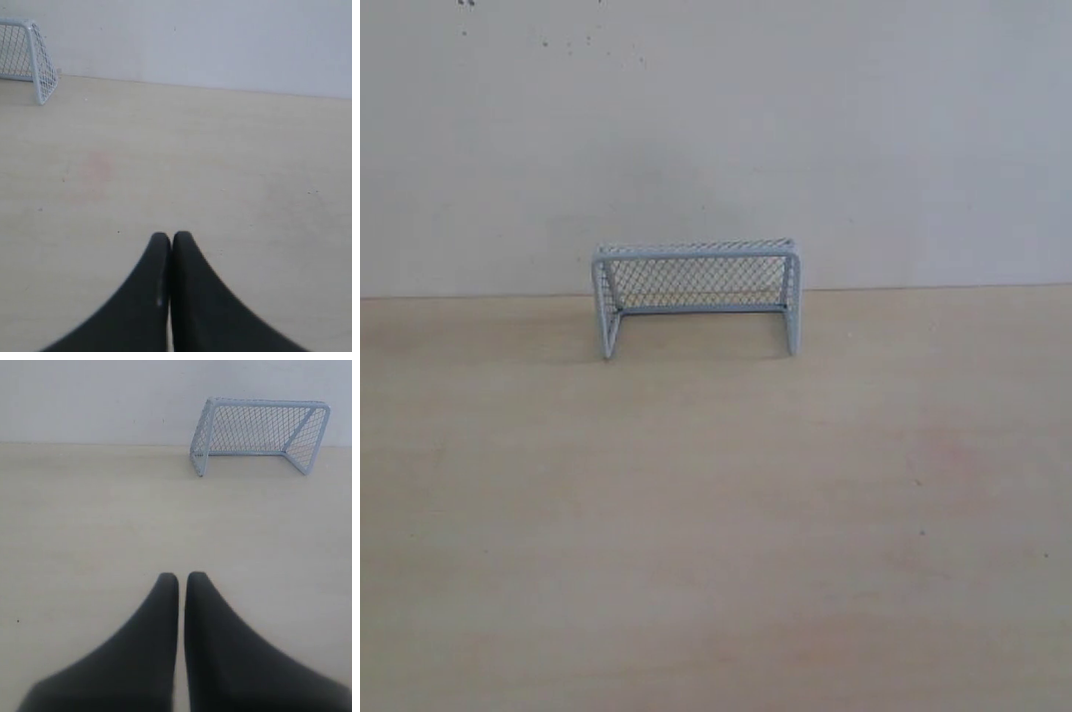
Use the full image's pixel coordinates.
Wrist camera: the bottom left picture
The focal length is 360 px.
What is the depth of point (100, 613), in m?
0.339
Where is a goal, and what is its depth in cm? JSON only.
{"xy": [263, 433], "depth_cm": 67.6}
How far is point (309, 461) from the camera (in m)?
0.635
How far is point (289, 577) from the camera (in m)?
0.405
